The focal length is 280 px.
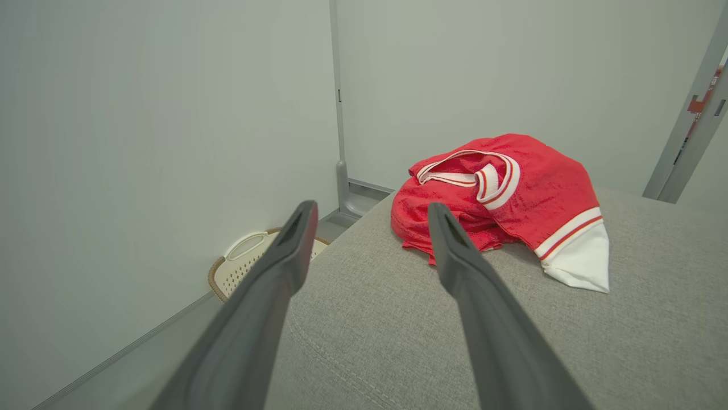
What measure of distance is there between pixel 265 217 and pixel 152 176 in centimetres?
26.4

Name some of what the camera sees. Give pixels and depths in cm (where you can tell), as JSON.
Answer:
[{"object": "garment", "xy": [512, 188], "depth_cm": 30.3}, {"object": "basket", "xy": [245, 265]}]

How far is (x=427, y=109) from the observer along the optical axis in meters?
0.87

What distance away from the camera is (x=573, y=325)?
0.766 feet

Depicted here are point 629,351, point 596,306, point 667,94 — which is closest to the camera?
point 629,351

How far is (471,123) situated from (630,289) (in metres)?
0.65

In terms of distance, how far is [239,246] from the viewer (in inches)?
25.09

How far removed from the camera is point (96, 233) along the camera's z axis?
1.357 ft

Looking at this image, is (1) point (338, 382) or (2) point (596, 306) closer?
(1) point (338, 382)

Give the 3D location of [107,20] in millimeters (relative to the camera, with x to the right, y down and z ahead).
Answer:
(-353, -242, 359)

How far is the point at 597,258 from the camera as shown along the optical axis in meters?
0.28

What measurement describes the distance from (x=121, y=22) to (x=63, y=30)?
70 millimetres

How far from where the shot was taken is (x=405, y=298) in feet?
0.89

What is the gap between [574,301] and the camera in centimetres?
25.3

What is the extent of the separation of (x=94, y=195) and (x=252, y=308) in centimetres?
50.7

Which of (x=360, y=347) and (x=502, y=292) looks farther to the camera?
(x=360, y=347)

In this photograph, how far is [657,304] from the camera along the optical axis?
0.24m

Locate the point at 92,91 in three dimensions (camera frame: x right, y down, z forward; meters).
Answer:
(-0.379, -0.146, 0.368)
